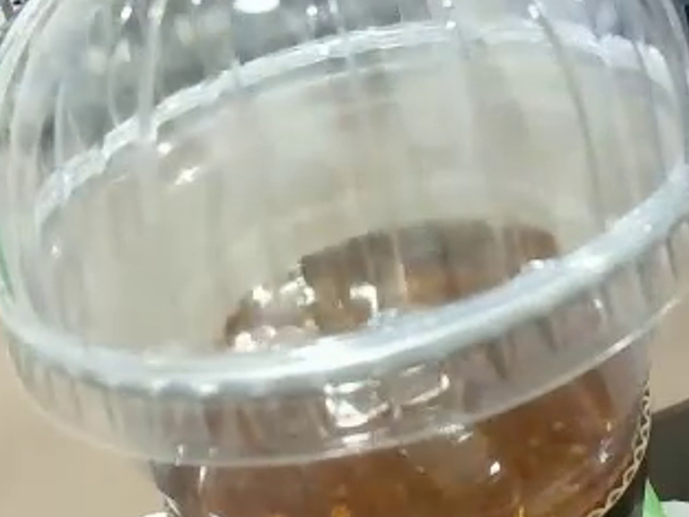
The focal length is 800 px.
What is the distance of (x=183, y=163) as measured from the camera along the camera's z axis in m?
0.085

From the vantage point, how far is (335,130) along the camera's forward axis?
0.083m

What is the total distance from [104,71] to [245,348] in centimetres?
3.5

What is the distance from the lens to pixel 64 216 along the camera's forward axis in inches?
3.46

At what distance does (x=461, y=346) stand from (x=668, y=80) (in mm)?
40

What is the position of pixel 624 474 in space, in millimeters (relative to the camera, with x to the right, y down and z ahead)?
(34, 27, 91)

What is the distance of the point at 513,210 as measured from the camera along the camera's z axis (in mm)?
83

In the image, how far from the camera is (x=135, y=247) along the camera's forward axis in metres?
0.087

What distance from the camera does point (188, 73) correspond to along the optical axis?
0.085m

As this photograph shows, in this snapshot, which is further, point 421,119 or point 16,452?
point 16,452

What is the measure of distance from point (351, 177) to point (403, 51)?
0.047ft

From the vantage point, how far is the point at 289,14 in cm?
8.4

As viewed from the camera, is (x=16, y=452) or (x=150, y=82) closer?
(x=150, y=82)

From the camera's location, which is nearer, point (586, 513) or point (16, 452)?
point (586, 513)

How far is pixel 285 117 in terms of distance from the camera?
84mm

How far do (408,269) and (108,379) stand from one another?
3.4cm

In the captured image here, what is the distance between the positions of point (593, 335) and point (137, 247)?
0.164 ft

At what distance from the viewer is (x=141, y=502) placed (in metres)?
0.277

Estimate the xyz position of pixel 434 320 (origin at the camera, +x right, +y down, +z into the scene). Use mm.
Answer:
(9, 6, 80)

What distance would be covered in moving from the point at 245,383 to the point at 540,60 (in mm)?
46

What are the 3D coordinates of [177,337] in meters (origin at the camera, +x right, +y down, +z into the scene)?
(-0.018, 0.009, 0.086)
